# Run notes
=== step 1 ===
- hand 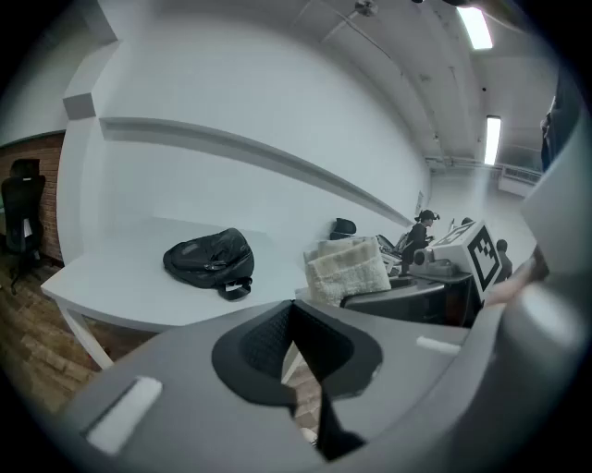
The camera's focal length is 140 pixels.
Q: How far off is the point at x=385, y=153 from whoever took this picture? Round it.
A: 163 centimeters from the camera.
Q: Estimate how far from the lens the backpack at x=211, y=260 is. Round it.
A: Maybe 43 centimeters.
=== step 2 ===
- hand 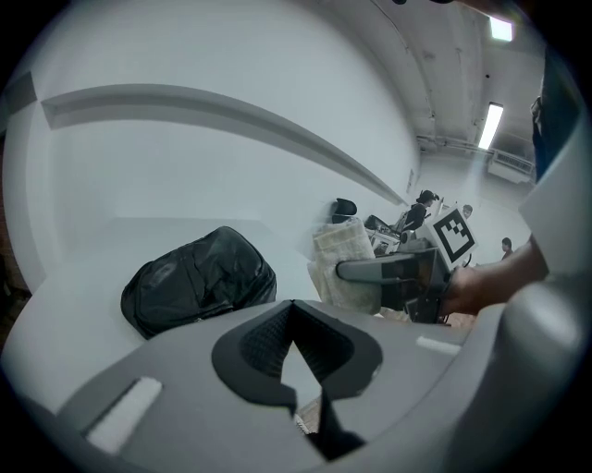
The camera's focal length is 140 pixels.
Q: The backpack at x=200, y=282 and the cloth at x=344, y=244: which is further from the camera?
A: Farther: the backpack
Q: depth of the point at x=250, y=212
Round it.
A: Around 101 centimeters.
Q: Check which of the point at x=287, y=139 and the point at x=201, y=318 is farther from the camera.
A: Farther: the point at x=287, y=139
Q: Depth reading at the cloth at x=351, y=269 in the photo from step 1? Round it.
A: I'd estimate 13 centimeters.
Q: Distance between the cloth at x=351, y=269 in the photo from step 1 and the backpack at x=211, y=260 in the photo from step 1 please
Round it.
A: 46 centimeters or so.
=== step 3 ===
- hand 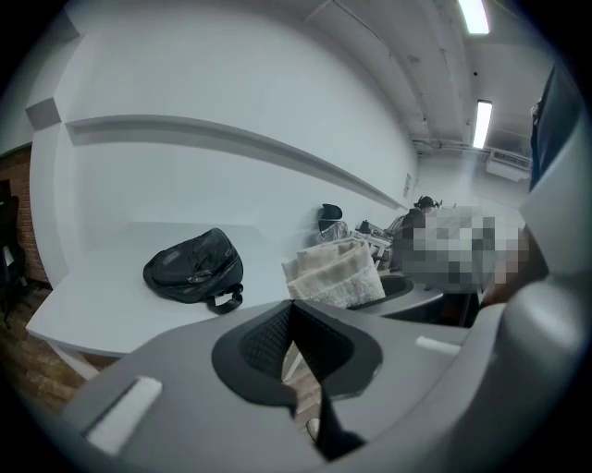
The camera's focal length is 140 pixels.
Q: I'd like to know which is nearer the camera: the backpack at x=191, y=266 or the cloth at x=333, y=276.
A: The cloth is the nearer one.
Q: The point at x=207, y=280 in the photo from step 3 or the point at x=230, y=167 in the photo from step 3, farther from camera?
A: That's the point at x=230, y=167 in the photo from step 3.
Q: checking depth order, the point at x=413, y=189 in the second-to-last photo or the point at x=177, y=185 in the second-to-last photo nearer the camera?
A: The point at x=177, y=185 in the second-to-last photo is closer to the camera.
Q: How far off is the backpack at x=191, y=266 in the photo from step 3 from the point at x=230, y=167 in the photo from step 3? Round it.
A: Looks like 86 centimeters.
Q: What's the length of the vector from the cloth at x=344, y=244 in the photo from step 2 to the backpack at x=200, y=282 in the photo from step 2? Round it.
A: It's about 29 centimeters.
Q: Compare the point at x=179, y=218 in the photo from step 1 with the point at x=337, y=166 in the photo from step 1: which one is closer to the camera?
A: Should be the point at x=179, y=218 in the photo from step 1.
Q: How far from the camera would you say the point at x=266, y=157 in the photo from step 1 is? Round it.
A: Roughly 111 centimeters from the viewpoint.
